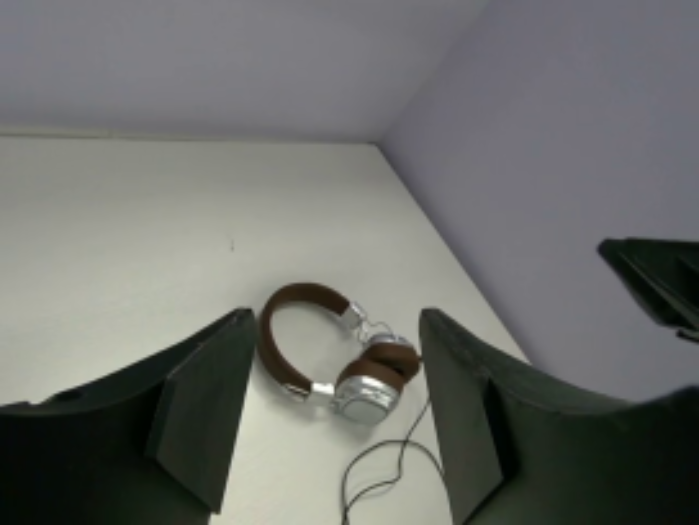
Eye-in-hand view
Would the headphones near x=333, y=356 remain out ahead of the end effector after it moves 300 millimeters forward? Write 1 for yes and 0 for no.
0
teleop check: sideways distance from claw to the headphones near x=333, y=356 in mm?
left: 18 millimeters
